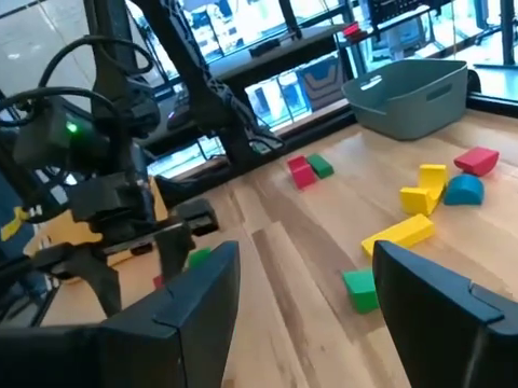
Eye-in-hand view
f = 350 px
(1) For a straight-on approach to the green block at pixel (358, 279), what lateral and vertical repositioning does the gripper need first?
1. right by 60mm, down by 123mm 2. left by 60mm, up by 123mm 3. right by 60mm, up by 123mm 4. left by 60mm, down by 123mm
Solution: 1
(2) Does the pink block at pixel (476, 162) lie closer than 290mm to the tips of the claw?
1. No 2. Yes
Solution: 1
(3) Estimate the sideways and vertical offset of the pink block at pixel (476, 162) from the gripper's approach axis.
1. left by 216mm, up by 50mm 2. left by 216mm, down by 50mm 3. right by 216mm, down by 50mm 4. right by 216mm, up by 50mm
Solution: 3
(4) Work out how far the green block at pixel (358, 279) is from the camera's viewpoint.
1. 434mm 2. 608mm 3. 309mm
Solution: 3
